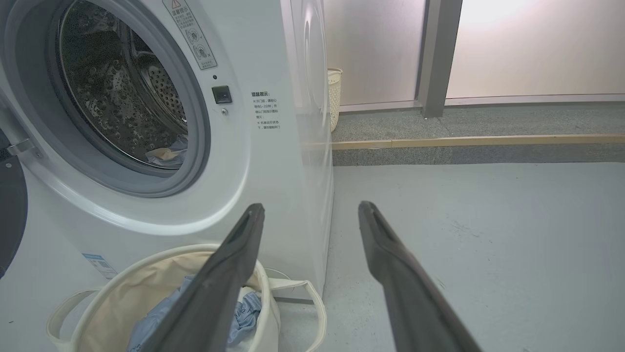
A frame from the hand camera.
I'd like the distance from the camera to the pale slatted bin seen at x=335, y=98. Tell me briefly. Looks like 98.1 centimeters.
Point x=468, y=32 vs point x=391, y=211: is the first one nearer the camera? no
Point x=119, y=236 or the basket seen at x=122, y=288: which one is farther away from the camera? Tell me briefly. point x=119, y=236
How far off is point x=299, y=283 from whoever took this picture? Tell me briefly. Roughly 41.7 centimeters.
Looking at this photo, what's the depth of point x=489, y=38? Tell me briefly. Depth: 102.2 centimeters.
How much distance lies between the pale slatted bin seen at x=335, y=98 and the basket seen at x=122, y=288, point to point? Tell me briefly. Best guess: 88.0 centimeters.
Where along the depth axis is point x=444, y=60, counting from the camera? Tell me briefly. Point x=444, y=60 sits about 100.5 centimeters away.
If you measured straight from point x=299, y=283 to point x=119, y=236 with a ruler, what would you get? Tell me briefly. Around 39.8 centimeters.
